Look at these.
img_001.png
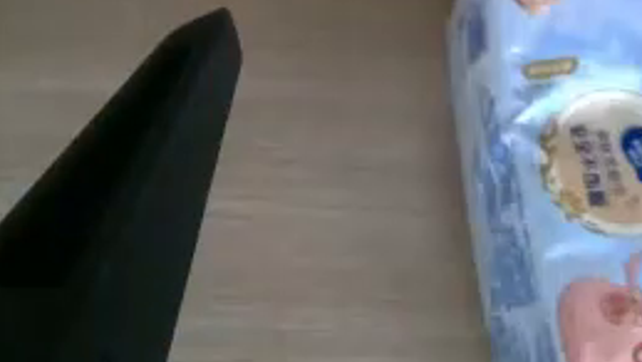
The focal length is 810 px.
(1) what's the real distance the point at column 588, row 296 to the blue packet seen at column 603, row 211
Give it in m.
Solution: 0.032 meters
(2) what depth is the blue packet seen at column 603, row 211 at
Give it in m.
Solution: 0.291 meters
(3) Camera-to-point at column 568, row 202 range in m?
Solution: 0.291 meters
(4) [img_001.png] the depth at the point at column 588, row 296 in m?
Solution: 0.282 meters
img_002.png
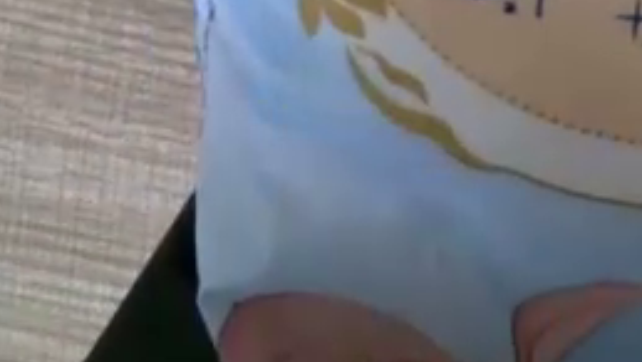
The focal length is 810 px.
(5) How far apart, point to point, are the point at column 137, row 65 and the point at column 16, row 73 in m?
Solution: 0.023 meters
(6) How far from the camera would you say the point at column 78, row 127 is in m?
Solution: 0.159 meters
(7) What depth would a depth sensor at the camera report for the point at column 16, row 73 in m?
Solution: 0.160 meters
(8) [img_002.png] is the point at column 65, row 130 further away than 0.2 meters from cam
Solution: no
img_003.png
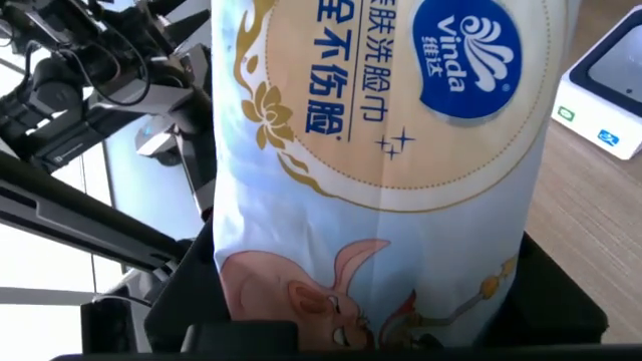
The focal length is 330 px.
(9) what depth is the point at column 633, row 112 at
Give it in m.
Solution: 0.295 meters
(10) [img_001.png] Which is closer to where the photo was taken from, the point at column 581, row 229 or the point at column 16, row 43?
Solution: the point at column 581, row 229
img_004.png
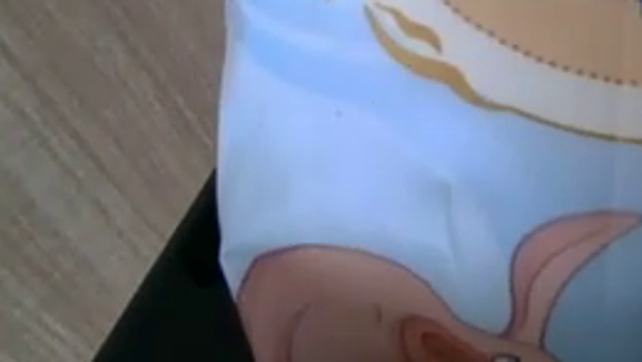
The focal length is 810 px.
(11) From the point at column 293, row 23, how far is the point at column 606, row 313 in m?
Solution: 0.037 meters
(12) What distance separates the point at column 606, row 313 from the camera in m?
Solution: 0.069 meters
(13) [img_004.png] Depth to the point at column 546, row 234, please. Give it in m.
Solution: 0.068 meters
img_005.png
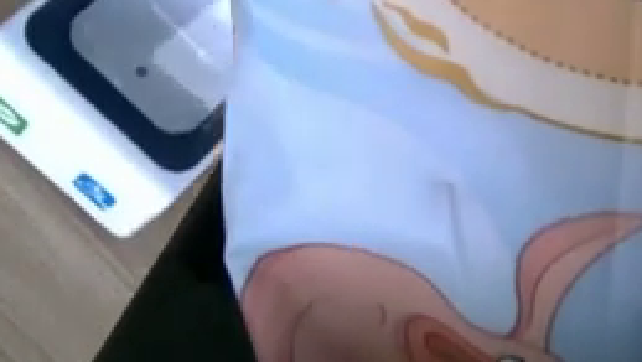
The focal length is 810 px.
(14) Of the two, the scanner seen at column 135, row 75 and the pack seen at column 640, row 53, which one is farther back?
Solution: the scanner
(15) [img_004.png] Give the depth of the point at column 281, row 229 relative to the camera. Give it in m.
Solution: 0.077 meters
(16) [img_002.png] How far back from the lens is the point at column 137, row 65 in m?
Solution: 0.153 meters
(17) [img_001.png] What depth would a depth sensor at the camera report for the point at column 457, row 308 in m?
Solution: 0.367 meters
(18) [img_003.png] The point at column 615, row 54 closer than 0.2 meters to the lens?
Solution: no
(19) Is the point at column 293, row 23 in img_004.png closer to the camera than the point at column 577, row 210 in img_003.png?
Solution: yes
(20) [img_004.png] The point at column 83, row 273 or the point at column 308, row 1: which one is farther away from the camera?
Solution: the point at column 83, row 273
